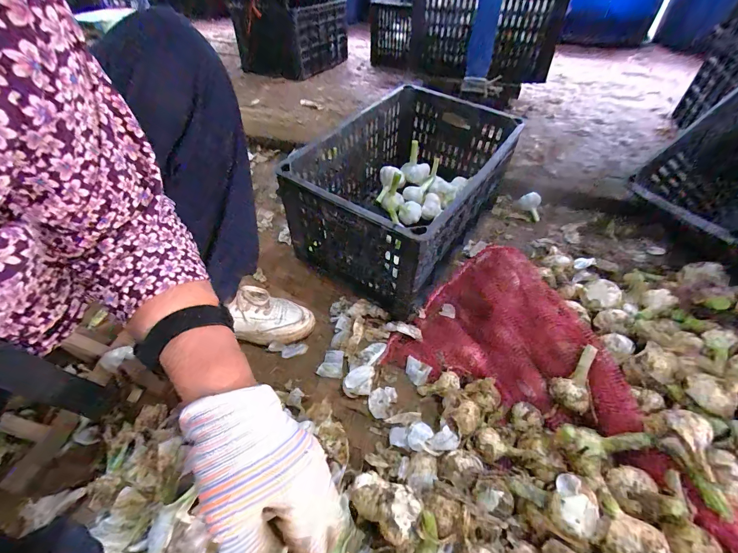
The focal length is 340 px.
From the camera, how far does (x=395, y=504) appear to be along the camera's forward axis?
1.238 ft

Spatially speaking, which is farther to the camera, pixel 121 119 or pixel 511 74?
pixel 511 74

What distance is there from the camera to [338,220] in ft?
1.85

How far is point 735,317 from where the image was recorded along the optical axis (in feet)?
1.62

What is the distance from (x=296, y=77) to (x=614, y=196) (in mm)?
1167

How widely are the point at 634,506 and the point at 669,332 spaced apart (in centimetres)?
26.8

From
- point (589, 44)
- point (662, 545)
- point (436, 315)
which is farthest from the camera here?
point (589, 44)

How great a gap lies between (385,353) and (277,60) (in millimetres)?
1316

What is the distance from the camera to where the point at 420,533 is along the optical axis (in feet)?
1.19

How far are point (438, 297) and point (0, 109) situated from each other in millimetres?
605

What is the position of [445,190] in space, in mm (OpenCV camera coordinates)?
(175, -197, 775)

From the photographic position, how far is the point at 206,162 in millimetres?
499

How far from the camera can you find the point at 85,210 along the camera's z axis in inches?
9.37

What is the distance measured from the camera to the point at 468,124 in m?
0.77

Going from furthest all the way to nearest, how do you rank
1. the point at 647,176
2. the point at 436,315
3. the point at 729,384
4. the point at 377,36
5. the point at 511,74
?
the point at 377,36 → the point at 511,74 → the point at 647,176 → the point at 436,315 → the point at 729,384

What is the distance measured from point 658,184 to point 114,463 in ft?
3.68

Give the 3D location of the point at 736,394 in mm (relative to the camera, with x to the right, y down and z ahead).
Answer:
(447, 144, 410)

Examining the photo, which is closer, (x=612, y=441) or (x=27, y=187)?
(x=27, y=187)

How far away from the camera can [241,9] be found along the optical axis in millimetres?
1324

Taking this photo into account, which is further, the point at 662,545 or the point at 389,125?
the point at 389,125

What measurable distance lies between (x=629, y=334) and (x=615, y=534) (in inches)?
11.16

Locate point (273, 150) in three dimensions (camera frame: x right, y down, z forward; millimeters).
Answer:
(-296, -393, 1047)

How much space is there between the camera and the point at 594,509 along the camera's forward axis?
352mm
